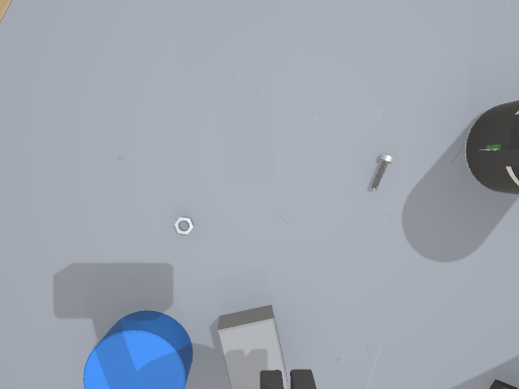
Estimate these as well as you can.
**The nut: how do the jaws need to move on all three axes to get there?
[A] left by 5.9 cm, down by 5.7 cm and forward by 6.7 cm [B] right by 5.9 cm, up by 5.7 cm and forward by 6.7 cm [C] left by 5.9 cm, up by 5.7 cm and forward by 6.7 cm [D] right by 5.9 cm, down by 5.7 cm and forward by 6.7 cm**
[C]

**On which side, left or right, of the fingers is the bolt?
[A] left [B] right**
[B]

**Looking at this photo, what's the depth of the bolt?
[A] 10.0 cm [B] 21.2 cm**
[B]

